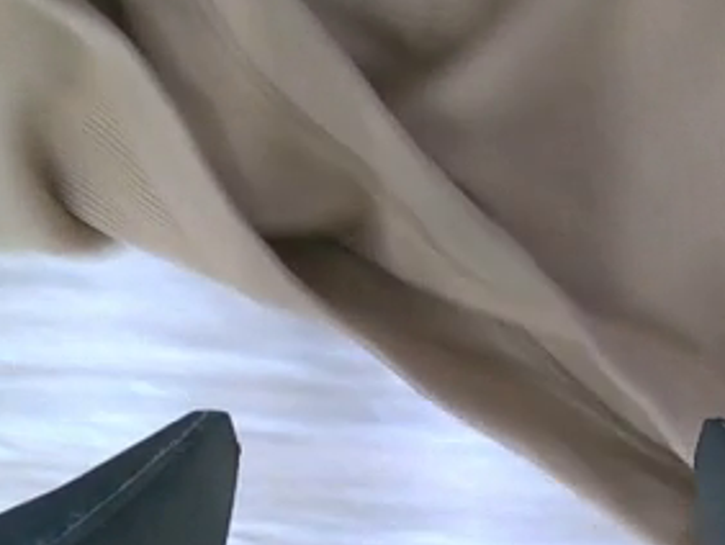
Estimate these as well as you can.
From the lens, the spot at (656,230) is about 20.8 centimetres away.
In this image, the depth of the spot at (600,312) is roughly 21.3 centimetres.
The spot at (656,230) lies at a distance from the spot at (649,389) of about 3.4 centimetres.
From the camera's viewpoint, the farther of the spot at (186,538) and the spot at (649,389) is the spot at (649,389).
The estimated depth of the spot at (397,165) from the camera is 20.0 centimetres.
